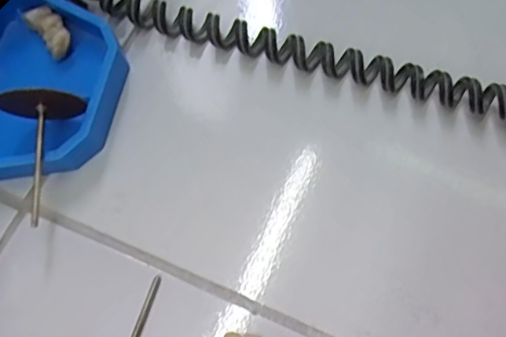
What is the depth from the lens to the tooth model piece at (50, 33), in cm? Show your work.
Edges: (28, 10), (65, 57)
True size across the view: about 2.5 cm
Size in pixels = sqrt((65 - 28)^2 + (57 - 10)^2) = 60 px
Focal length: about 530 px
Depth = focal length * true size / size in pixels = 530 * 2.5 / 60 = 22.1 cm
